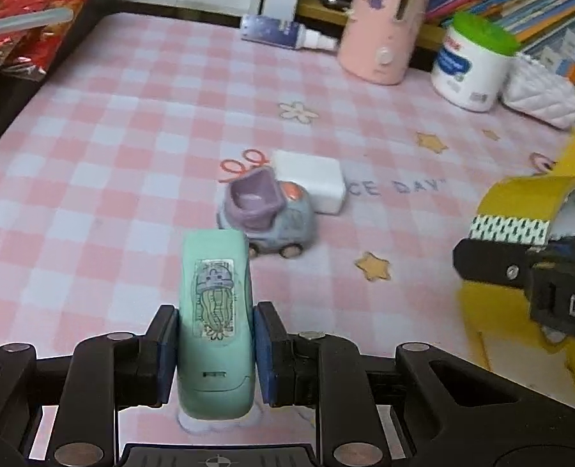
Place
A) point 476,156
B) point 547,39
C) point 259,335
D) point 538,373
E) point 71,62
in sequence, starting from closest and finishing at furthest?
point 259,335 < point 538,373 < point 71,62 < point 476,156 < point 547,39

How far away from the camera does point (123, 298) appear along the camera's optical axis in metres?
0.263

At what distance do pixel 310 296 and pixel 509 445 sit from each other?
0.236 meters

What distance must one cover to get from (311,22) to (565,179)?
1.572ft

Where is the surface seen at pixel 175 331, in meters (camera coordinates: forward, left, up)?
(0.131, 0.031, -0.028)

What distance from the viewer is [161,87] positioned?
429 millimetres

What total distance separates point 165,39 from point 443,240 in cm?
37.4

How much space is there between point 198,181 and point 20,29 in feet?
0.715

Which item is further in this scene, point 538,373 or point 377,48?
point 377,48

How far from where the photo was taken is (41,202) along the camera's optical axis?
296 millimetres

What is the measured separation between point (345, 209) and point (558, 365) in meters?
0.205

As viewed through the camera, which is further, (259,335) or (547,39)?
(547,39)

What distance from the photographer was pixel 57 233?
28.3 cm

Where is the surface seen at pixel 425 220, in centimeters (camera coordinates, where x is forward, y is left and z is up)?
(37.9, -11.2, 1.0)

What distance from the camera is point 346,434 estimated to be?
0.070 meters

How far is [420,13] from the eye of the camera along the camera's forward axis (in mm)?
485

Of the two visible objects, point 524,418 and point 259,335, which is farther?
point 259,335

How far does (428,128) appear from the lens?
492 millimetres

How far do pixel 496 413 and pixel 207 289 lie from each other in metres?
0.098

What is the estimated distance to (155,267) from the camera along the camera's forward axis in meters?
0.285

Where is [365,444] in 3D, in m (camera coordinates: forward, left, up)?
(0.067, -0.012, -0.032)

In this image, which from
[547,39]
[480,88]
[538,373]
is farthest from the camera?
[547,39]

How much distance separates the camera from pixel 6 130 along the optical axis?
34.6 cm
